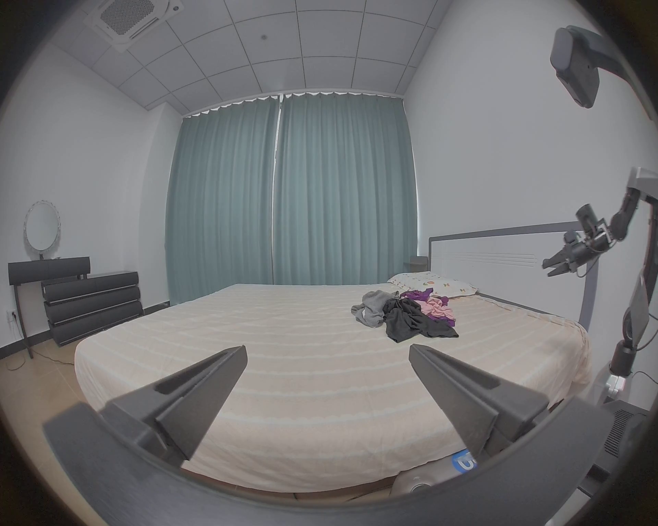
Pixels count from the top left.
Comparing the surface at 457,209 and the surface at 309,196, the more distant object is the surface at 309,196.
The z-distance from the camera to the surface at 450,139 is 1.2 meters.
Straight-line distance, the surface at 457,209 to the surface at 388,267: 1.0 meters.
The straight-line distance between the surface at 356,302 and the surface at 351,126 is 2.1 meters.
